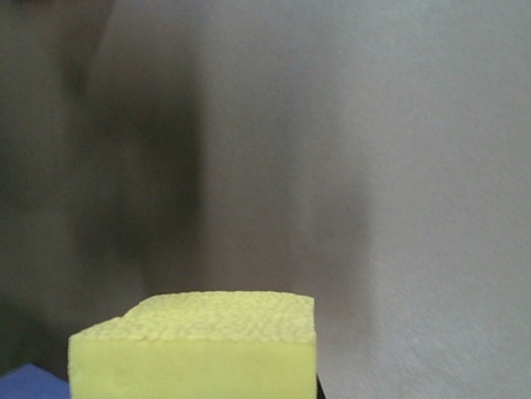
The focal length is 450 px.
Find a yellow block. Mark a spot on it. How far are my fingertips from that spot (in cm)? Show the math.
Where the fingertips would meet: at (225, 382), depth ≈ 16.4 cm
Yellow block: at (194, 385), depth ≈ 9.5 cm
Ahead = object depth - fingertip depth = 9.5 - 16.4 = -6.9 cm
Right of the fingertips ≈ -0.2 cm
Down from the fingertips ≈ -2.4 cm
Total distance = √(ahead² + right² + down²) = √((-6.9)² + (-0.2)² + (-2.4)²) = 7.3 cm
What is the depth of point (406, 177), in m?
0.19
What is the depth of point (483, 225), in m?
0.19
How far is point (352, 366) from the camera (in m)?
0.19
